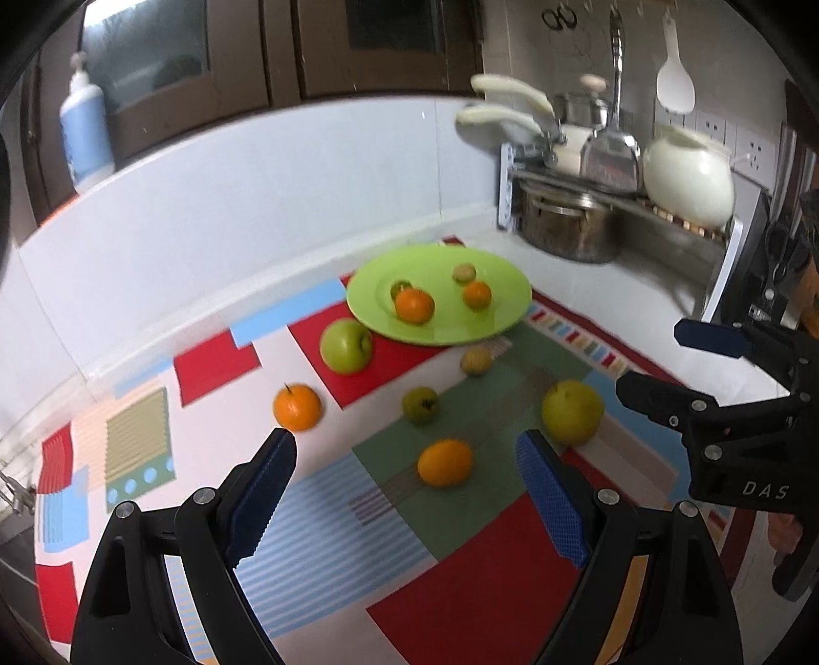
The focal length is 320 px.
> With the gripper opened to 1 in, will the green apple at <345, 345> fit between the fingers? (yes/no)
No.
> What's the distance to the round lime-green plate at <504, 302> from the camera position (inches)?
13.6
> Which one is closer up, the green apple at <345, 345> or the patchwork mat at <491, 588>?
patchwork mat
